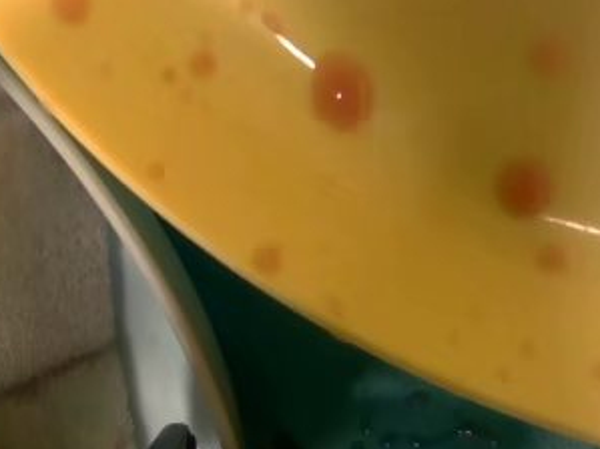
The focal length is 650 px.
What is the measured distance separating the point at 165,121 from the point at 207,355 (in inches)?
1.38

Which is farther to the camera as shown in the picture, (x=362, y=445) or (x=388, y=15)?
(x=362, y=445)

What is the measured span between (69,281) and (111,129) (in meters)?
0.03

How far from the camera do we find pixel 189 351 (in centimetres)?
8.8

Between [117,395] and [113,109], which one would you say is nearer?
[113,109]

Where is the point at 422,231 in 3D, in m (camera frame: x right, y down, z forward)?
(0.014, 0.001, 0.077)

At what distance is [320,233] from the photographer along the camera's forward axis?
73 millimetres

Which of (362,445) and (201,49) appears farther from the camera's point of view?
(362,445)

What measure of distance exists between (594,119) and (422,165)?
18mm

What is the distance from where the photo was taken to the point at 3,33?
0.06 metres

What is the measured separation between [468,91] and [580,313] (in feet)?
0.09

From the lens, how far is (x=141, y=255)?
0.09 m

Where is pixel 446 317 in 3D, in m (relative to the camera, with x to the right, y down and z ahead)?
(0.016, 0.010, 0.073)

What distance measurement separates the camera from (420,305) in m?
0.07

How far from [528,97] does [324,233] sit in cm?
2.7

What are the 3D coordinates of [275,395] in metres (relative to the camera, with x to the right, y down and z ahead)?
(-0.004, 0.025, 0.094)

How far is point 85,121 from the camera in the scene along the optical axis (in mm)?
65

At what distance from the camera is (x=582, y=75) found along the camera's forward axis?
0.07 meters

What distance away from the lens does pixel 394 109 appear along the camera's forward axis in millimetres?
77

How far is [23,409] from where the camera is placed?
0.260 feet

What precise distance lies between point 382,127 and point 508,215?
0.70 inches
